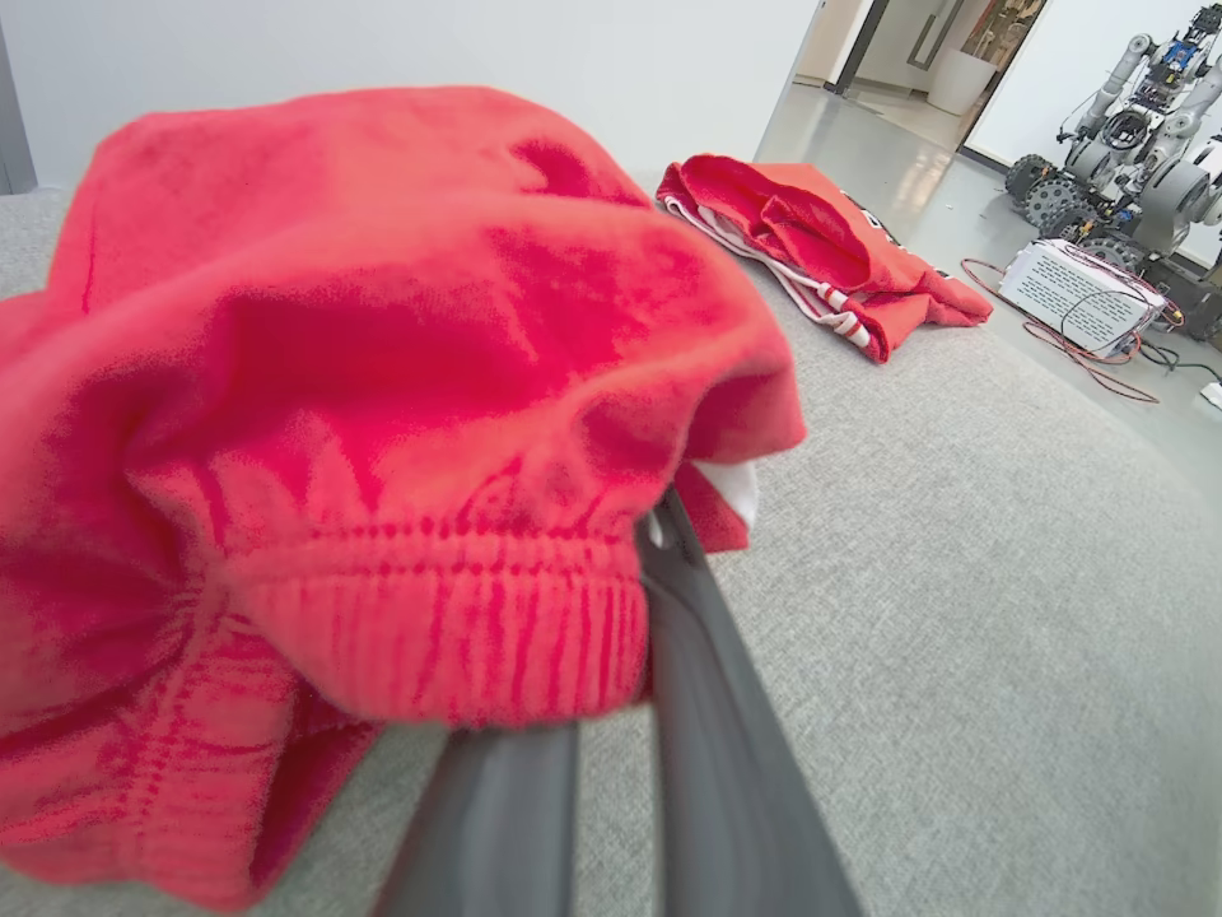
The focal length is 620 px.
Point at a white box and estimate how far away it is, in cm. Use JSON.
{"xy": [1081, 293], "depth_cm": 146.0}
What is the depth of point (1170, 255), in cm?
223.5
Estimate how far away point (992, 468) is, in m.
0.289
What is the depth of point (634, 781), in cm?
13.6
